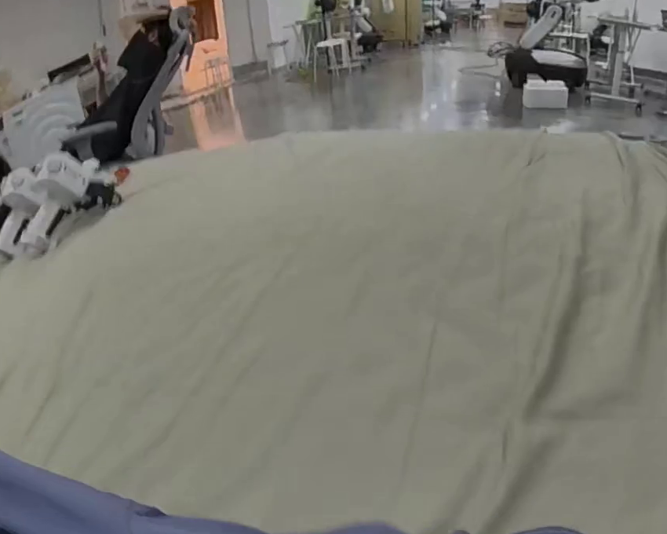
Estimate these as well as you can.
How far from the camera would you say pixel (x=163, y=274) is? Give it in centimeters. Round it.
That's 61 cm.
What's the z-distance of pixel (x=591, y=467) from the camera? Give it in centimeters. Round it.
Around 24 cm.
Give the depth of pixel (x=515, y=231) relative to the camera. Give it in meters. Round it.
It's about 0.51 m away.
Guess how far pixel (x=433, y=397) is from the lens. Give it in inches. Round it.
Roughly 13 in from the viewpoint.
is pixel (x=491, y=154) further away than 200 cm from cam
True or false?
false
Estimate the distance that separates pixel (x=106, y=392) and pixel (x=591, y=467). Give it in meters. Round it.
My estimate is 0.45 m.
